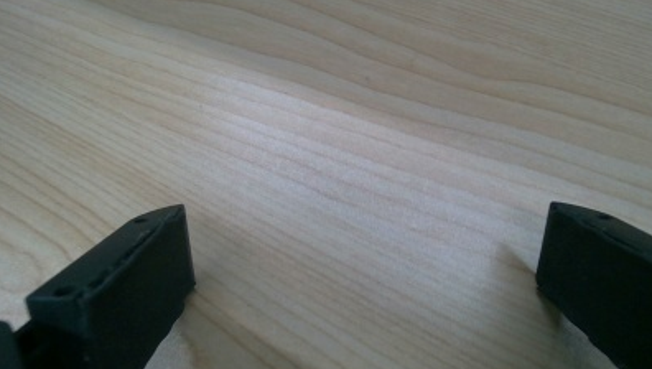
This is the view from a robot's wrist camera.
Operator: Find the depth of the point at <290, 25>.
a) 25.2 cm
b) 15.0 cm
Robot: b
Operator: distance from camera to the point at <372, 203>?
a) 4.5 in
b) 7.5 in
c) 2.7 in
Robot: a
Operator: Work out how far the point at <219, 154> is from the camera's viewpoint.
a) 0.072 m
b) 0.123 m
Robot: b
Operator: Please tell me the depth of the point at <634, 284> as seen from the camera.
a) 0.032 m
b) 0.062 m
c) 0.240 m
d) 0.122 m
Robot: b
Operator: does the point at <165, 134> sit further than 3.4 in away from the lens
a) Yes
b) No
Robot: a
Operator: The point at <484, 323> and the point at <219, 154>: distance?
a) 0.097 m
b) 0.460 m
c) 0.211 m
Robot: a
